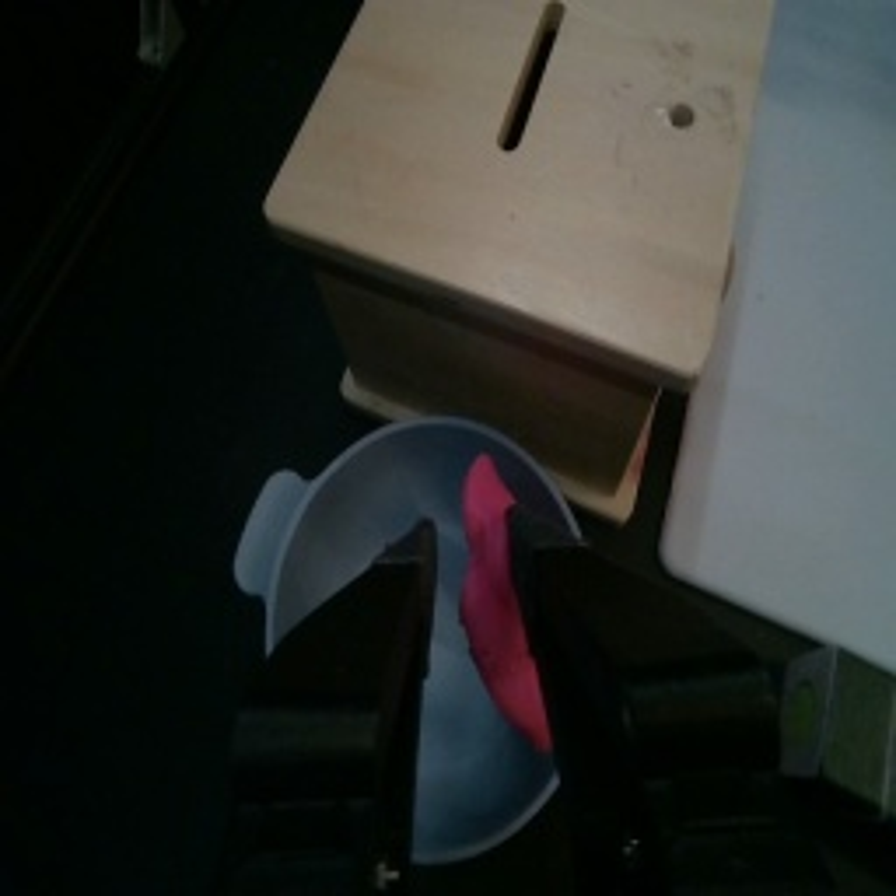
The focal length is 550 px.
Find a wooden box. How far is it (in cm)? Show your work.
Pixel: (512, 215)
Endpoints: (273, 188), (725, 266)
Apparent span = sqrt((725 - 273)^2 + (266 - 188)^2) = 459 px
Actual span ≈ 15.5 cm
Distance = focal length * actual span / apparent span = 550 * 15.5 / 459 = 18.6 cm
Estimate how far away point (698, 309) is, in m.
0.164
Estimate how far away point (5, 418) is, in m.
0.294
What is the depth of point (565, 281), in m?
0.173
